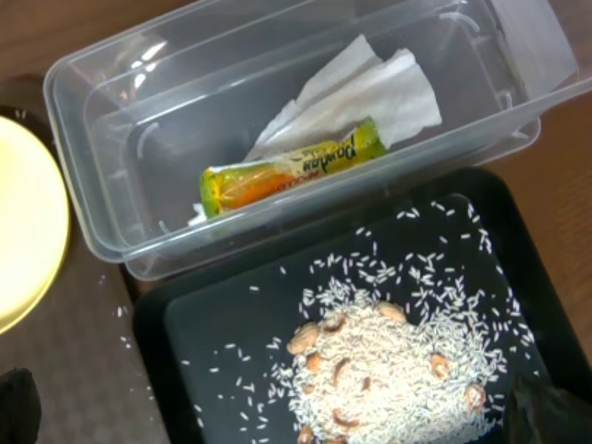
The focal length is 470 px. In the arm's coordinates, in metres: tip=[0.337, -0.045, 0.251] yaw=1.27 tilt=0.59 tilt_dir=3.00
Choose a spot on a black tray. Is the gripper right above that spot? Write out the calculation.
Black tray: at (203, 313)
Going straight down, the gripper lands at: (303, 341)
Error right in the picture ≈ -0.075 m
Error up in the picture ≈ 0.020 m
Picture right, in the arm's axes = (cos(yaw), sin(yaw)) = (cos(1.27), sin(1.27)) = (0.296, 0.955)
Picture up, in the arm's axes = (-sin(yaw), cos(yaw)) = (-0.955, 0.296)
Move = error right × picture right + error up × picture up = -0.075 × (0.296, 0.955) + 0.020 × (-0.955, 0.296) = (-0.041, -0.066) m
Target = tip + move = (0.337, -0.045) + (-0.041, -0.066) = (0.296, -0.111) m
Distance to move = √((-0.041)² + (-0.066)²) = 0.078 m
Lined up (within 0.02 m)? 0.078 ≥ 0.02, so no
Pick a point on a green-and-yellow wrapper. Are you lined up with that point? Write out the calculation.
Green-and-yellow wrapper: at (238, 184)
Going straight down, the gripper lands at: (303, 341)
Error right in the picture ≈ -0.044 m
Error up in the picture ≈ 0.109 m
Picture right, in the arm's axes = (cos(yaw), sin(yaw)) = (cos(1.27), sin(1.27)) = (0.296, 0.955)
Picture up, in the arm's axes = (-sin(yaw), cos(yaw)) = (-0.955, 0.296)
Move = error right × picture right + error up × picture up = -0.044 × (0.296, 0.955) + 0.109 × (-0.955, 0.296) = (-0.117, -0.010) m
Target = tip + move = (0.337, -0.045) + (-0.117, -0.010) = (0.220, -0.055) m
Distance to move = √((-0.117)² + (-0.010)²) = 0.117 m
Lined up (within 0.02 m)? 0.117 ≥ 0.02, so no
